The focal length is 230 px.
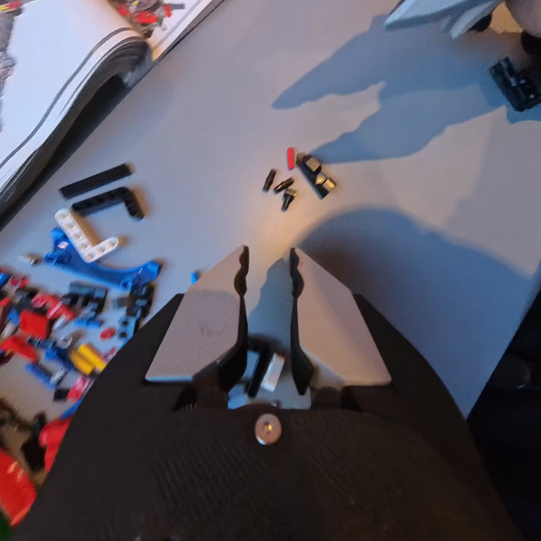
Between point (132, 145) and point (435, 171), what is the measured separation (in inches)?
9.43

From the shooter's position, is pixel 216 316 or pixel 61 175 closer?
pixel 216 316

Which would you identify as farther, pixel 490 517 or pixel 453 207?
pixel 453 207

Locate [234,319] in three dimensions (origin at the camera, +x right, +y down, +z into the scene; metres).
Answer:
(-0.013, 0.018, 0.082)

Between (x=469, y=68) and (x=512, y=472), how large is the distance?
0.320 meters

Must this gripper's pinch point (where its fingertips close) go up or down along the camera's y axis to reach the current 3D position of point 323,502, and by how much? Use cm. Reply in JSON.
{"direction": "down", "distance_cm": 5.6}

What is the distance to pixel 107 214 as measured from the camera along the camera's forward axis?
0.162m

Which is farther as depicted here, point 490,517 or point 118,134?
point 118,134

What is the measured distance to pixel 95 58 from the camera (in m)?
0.135

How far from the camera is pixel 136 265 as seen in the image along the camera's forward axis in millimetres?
164

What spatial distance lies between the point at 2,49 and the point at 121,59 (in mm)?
64

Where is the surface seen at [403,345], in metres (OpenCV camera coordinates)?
(0.043, 0.024, 0.073)

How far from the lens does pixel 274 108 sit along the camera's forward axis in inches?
6.92

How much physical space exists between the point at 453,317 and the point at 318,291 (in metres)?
0.167

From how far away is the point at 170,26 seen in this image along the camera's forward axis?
0.537ft

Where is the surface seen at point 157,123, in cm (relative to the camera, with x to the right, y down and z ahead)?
(-8.2, -10.8, 16.6)

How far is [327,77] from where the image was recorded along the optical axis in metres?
0.180

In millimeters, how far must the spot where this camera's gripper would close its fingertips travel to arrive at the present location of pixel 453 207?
164

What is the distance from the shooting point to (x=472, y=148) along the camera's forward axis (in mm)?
194

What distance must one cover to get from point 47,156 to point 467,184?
1.042 ft

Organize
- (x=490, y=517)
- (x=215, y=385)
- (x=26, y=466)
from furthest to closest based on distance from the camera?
1. (x=26, y=466)
2. (x=215, y=385)
3. (x=490, y=517)

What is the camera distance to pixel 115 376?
2.52 inches

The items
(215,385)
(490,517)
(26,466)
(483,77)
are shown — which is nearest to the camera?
(490,517)

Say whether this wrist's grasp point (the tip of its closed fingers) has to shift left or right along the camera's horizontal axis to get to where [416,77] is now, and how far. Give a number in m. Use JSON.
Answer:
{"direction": "right", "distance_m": 0.122}

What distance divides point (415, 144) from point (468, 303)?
14.0cm

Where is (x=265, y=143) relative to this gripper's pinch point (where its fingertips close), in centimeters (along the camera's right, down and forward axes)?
(-0.4, -8.3, 2.3)

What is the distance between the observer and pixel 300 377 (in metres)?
0.074
